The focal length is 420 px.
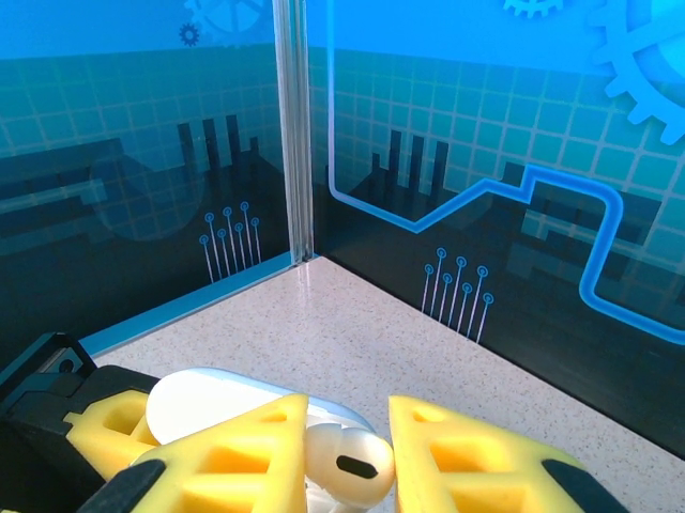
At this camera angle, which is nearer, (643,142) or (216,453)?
(216,453)

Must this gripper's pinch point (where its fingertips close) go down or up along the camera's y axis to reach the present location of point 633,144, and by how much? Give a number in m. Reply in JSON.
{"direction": "up", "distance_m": 0.156}

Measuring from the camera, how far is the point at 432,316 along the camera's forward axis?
0.728 metres

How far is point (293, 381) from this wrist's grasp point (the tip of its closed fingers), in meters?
0.528

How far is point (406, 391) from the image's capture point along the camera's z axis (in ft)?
1.914

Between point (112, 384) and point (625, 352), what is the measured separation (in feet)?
1.863

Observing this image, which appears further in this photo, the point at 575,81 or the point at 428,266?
the point at 428,266

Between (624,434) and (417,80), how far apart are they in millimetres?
544

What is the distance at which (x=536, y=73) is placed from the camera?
47.8 cm

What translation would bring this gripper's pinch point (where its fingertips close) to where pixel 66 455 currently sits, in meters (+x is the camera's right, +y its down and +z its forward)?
(-0.082, 0.022, 0.028)

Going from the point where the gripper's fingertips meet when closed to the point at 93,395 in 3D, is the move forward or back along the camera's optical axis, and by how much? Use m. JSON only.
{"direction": "forward", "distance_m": 0.031}

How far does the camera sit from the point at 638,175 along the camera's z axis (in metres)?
0.438

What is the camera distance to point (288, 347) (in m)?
0.656

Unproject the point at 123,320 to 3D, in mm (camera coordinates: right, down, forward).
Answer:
(-384, 103, 725)

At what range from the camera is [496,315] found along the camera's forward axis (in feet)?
2.071

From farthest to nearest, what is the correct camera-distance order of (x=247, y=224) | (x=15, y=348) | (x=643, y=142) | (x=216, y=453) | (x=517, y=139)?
1. (x=247, y=224)
2. (x=15, y=348)
3. (x=517, y=139)
4. (x=643, y=142)
5. (x=216, y=453)

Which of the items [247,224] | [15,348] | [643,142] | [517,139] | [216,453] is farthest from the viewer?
[247,224]

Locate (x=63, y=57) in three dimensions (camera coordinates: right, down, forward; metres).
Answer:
(-0.360, -0.262, 0.533)

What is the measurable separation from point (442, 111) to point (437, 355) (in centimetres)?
36.0

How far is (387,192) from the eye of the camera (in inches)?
27.96

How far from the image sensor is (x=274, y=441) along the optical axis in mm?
70

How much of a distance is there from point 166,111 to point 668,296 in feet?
2.333

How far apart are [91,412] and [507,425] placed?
53.1 centimetres

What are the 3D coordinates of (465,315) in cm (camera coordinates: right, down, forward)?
(19.5, 8.9, 67.5)

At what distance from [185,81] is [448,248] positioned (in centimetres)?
48.5

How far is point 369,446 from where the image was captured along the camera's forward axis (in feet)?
0.275

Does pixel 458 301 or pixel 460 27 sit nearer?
pixel 460 27
